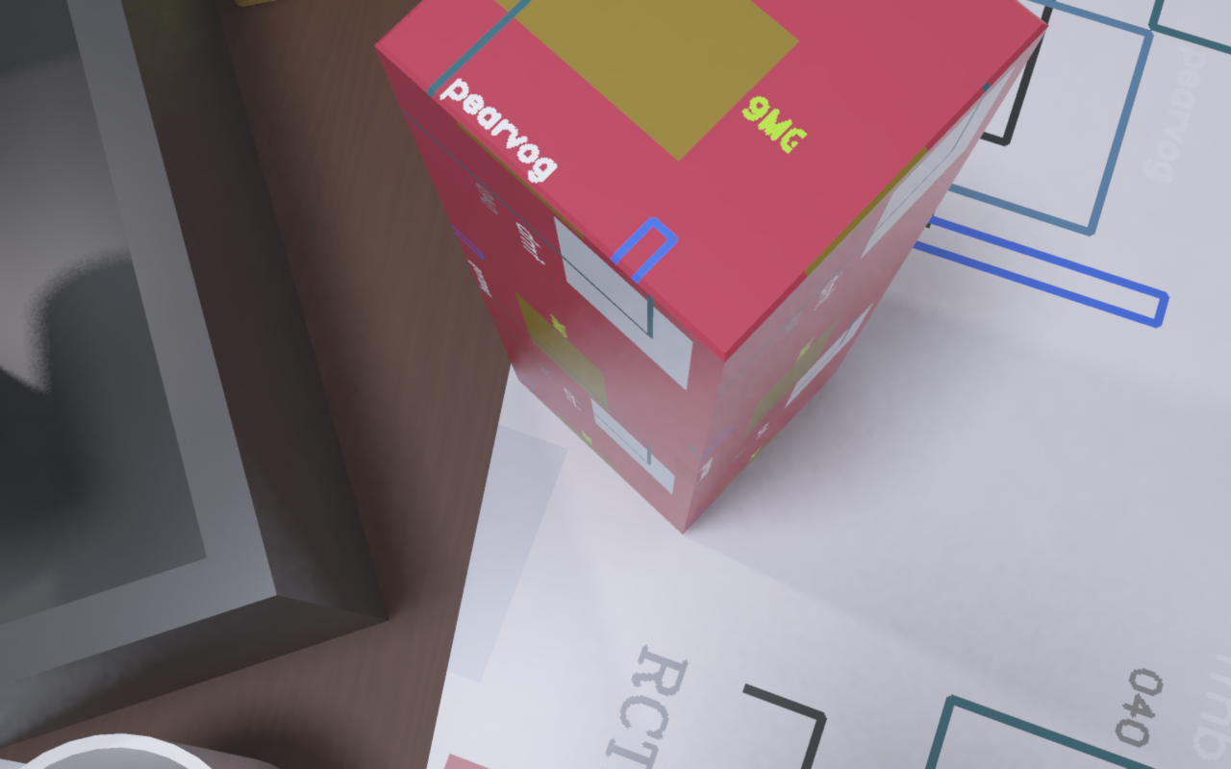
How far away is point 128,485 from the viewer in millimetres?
393

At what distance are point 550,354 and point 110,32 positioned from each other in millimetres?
127

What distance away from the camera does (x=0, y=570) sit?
15.26 inches

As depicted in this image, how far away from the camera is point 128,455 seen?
0.395 metres

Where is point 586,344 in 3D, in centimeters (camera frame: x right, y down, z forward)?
(-0.6, -0.8, 25.2)

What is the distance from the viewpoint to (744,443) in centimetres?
31.5

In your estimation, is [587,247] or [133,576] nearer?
[587,247]

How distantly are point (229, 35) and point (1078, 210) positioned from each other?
285 mm

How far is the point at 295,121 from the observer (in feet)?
1.383

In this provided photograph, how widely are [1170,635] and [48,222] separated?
1.216 feet

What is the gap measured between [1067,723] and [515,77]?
27.8 cm

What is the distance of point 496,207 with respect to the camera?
0.213 metres

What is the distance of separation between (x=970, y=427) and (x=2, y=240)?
0.313 metres

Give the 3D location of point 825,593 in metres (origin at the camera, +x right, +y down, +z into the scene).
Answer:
(0.063, 0.063, 0.383)

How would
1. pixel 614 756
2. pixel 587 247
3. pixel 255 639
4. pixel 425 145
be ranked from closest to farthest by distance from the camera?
pixel 587 247 < pixel 425 145 < pixel 255 639 < pixel 614 756

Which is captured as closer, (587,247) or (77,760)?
(587,247)

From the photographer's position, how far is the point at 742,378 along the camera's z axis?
20.8 cm

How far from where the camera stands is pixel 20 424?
0.398 m

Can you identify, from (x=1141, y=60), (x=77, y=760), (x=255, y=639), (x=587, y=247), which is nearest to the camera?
(x=587, y=247)

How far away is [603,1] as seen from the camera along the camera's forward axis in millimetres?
188

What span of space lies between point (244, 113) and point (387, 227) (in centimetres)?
6.1

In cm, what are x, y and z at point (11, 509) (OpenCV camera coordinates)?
(-18.5, 3.8, 39.2)

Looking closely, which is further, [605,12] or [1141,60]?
[1141,60]
